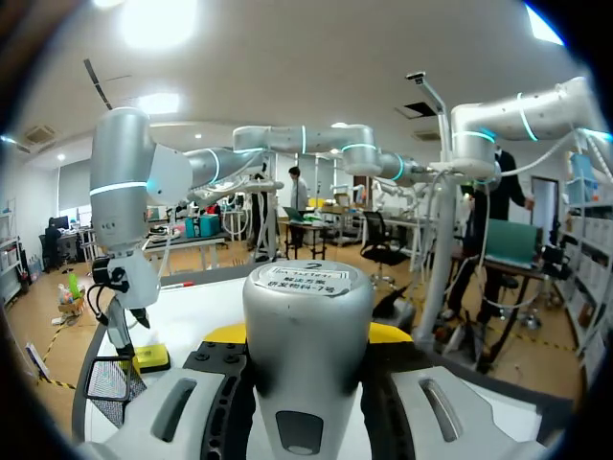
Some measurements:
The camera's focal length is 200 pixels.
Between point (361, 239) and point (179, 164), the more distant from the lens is point (361, 239).
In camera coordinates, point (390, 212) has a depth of 3.8 metres.
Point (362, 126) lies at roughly 0.6 metres from the camera.
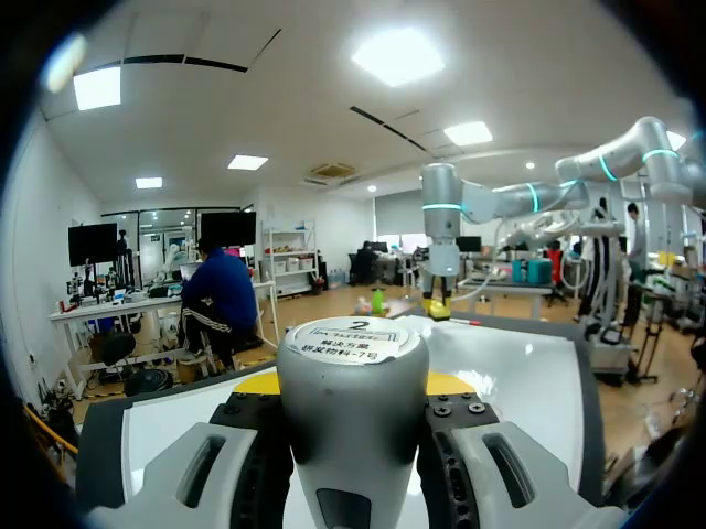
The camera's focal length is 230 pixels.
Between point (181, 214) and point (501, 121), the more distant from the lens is point (181, 214).
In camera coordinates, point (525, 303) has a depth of 3.0 metres.
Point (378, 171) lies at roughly 4.5 metres from the camera.
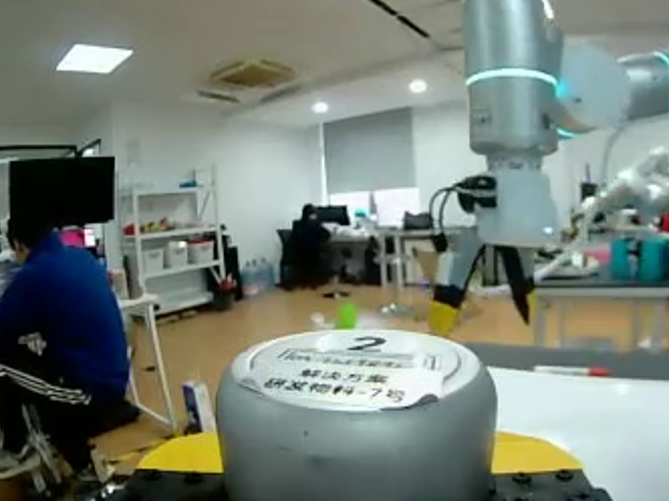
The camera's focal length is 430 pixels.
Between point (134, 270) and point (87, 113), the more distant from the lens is point (87, 113).
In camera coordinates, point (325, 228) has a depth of 5.7 metres.
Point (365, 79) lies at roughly 4.5 metres from the camera.
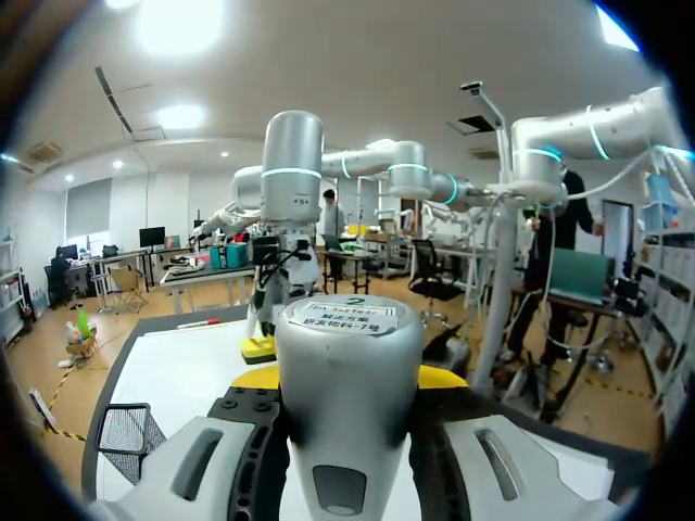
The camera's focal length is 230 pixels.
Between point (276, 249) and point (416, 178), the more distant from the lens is point (416, 178).
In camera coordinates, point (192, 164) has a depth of 3.6 metres.
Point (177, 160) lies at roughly 3.1 metres from the camera.
